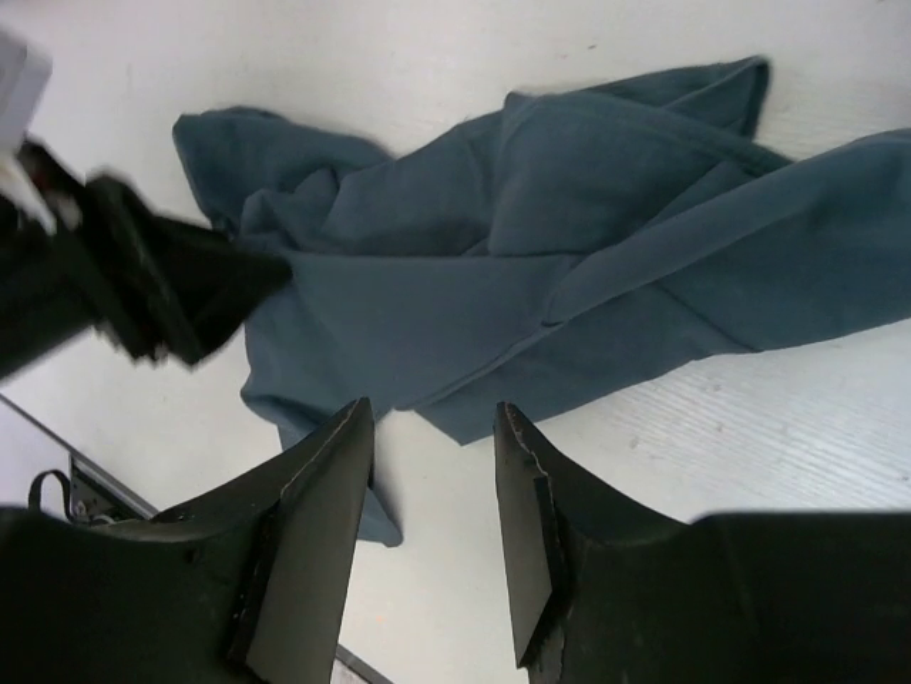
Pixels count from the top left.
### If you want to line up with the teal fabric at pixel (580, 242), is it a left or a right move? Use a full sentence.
With the gripper as reference, the teal fabric at pixel (580, 242) sits to the right.

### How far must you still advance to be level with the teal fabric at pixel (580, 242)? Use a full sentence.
Depth-wise, along the approach, the teal fabric at pixel (580, 242) lies in front of the fingers by 146 millimeters.

